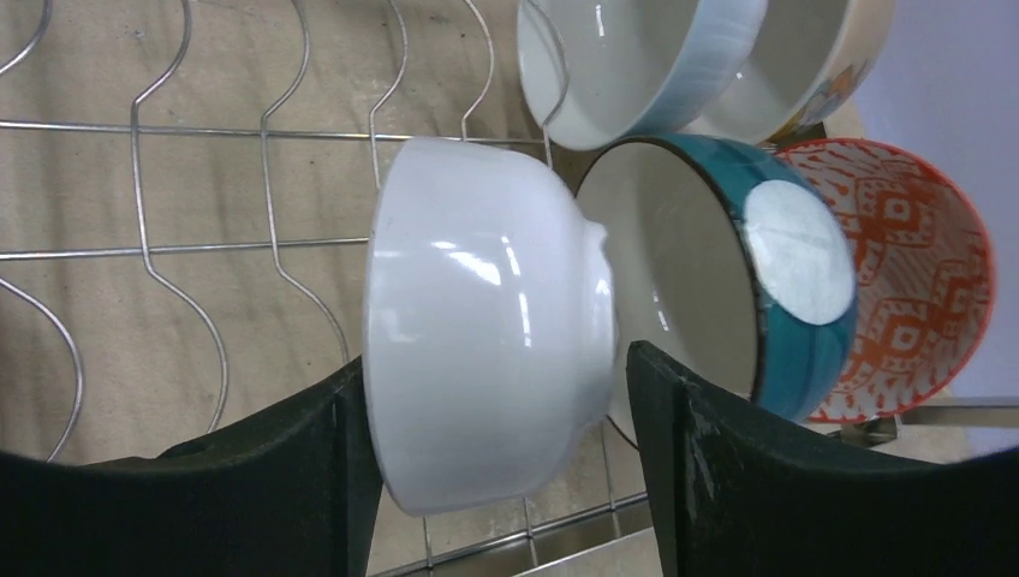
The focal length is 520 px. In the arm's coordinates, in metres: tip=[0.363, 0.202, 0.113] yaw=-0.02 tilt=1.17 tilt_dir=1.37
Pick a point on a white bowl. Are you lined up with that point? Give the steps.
White bowl: at (481, 241)
Going straight down, the gripper lands at: (513, 350)
Offset right in the picture ≈ -0.025 m
Offset up in the picture ≈ 0.015 m
Picture right, in the arm's axes = (cos(yaw), sin(yaw)) = (cos(-0.02), sin(-0.02)) = (1.000, -0.020)
Picture up, in the arm's axes = (-sin(yaw), cos(yaw)) = (0.020, 1.000)
Move = offset right × picture right + offset up × picture up = -0.025 × (1.000, -0.020) + 0.015 × (0.020, 1.000) = (-0.025, 0.015) m
Goal = tip + move = (0.363, 0.202) + (-0.025, 0.015) = (0.338, 0.217) m
Distance to move = √((-0.025)² + 0.015²) = 0.029 m
Lined up (within 0.02 m)? 0.029 ≥ 0.02, so no
